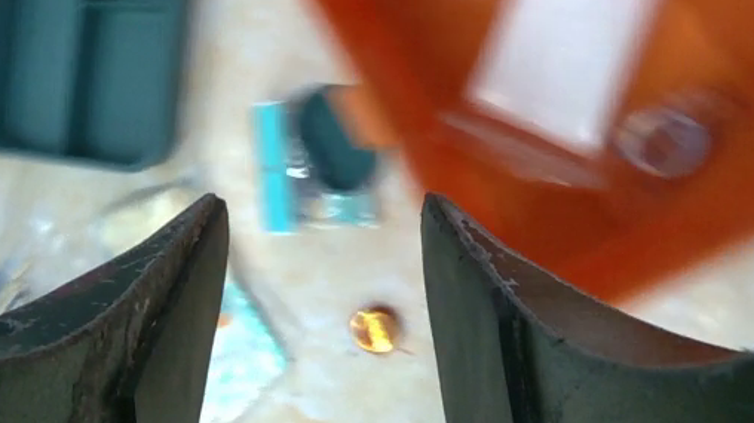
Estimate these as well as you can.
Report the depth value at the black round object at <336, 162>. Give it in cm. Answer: 26.9
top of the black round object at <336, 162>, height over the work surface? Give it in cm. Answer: 11.3
